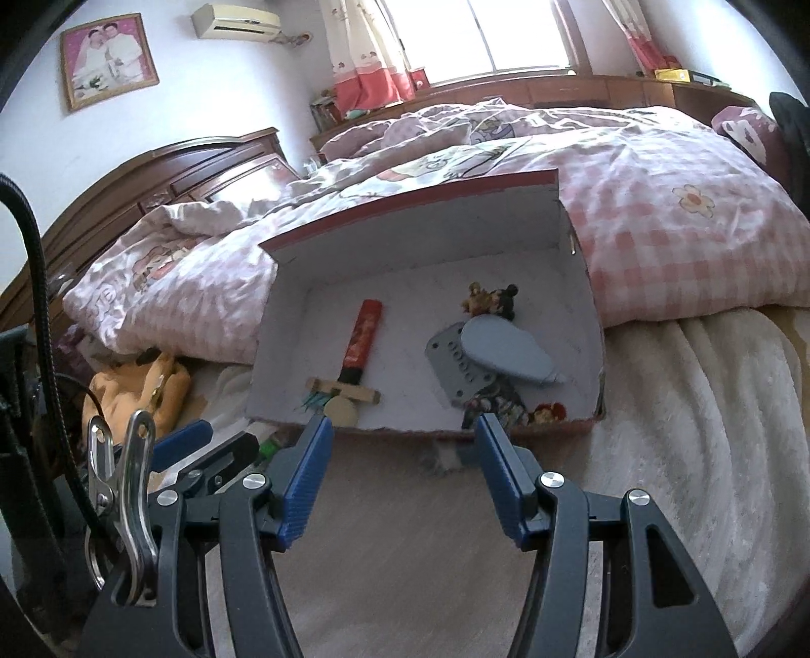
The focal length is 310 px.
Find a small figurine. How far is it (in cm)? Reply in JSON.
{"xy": [499, 302], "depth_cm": 22.2}
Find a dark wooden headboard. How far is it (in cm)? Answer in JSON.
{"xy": [167, 174], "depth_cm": 94.2}
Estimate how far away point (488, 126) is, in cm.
76.2
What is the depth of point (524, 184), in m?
0.191
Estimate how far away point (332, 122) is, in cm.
207.4
